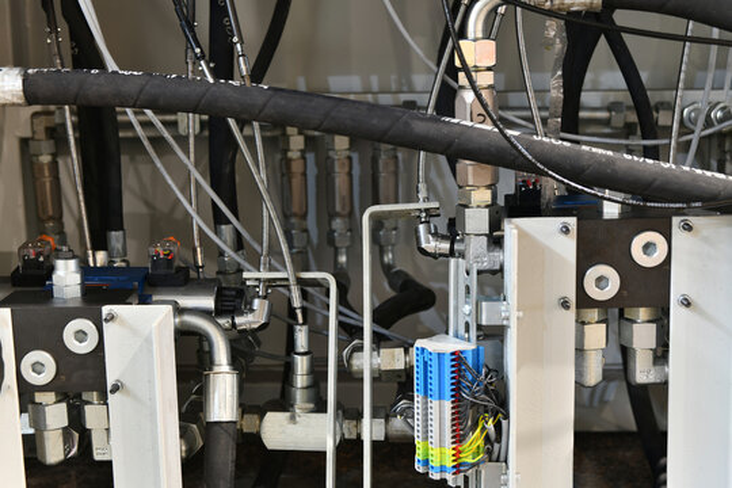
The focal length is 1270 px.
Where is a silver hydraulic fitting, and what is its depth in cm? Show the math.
Location: (67, 274)
Opposite edges: (63, 246), (69, 297)
Size in pixels = sqrt((69 - 63)^2 + (297 - 246)^2) = 51 px
Real size: about 4.5 cm
Depth = focal length * real size / size in pixels = 1270 * 4.5 / 51 = 112.1 cm
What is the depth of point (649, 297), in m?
1.102
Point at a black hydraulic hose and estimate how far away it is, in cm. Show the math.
Location: (633, 84)
Opposite edges: (606, 11), (659, 159)
Size in pixels = sqrt((659 - 606)^2 + (159 - 11)^2) = 157 px
Real size: about 16.2 cm
Depth = focal length * real size / size in pixels = 1270 * 16.2 / 157 = 131.0 cm
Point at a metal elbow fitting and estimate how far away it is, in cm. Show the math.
Location: (218, 370)
Opposite edges: (198, 312), (231, 420)
Size in pixels = sqrt((231 - 198)^2 + (420 - 312)^2) = 113 px
Real size: about 10.1 cm
Depth = focal length * real size / size in pixels = 1270 * 10.1 / 113 = 113.5 cm
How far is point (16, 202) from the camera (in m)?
1.493
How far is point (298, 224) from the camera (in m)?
1.483
